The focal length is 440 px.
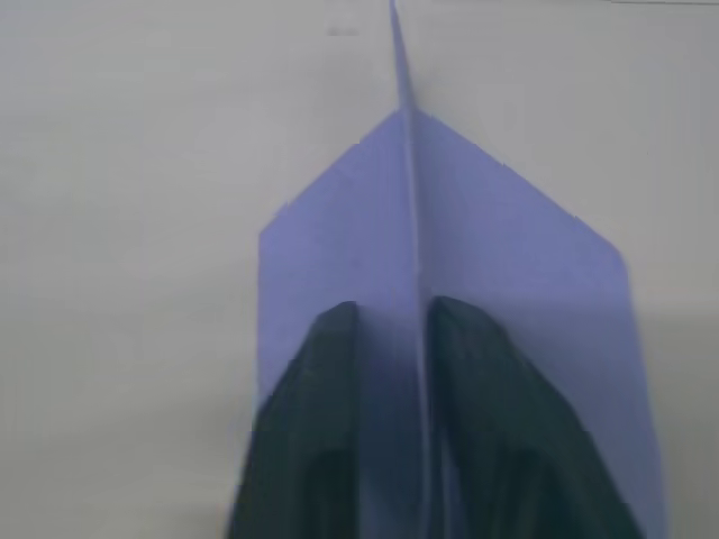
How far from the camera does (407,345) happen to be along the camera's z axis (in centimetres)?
9.4

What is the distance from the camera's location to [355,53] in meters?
0.135

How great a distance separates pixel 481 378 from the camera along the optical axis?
0.224ft

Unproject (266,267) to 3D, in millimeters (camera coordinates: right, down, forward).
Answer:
(-23, 0, 111)

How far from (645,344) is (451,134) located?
69 millimetres

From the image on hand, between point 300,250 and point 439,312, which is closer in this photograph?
point 439,312

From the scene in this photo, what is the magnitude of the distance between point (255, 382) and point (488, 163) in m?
0.080

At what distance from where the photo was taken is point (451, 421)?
68 millimetres

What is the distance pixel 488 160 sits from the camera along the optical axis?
0.113 meters

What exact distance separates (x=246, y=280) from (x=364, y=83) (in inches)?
2.67

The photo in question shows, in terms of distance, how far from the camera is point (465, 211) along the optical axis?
0.355ft

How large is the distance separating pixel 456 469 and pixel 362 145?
0.085 m

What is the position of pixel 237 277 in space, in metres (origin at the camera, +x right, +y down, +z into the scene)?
(-0.031, 0.003, 0.113)

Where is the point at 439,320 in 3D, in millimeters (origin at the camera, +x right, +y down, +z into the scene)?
(14, 10, 80)

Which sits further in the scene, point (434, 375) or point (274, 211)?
point (274, 211)

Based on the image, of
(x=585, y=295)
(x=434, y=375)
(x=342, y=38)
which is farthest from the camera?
(x=342, y=38)

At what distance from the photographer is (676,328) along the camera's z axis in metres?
0.100

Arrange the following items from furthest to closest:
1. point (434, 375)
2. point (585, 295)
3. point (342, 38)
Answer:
1. point (342, 38)
2. point (585, 295)
3. point (434, 375)

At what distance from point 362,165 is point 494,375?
0.222 ft

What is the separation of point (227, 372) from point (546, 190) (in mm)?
92

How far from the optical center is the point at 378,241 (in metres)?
0.107

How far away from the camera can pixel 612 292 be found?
0.099m

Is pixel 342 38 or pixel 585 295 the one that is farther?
pixel 342 38
